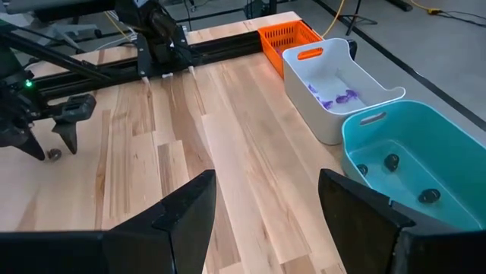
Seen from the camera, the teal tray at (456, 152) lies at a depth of 33 centimetres.
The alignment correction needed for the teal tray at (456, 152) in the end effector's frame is 27 centimetres to the right and 8 centimetres down.
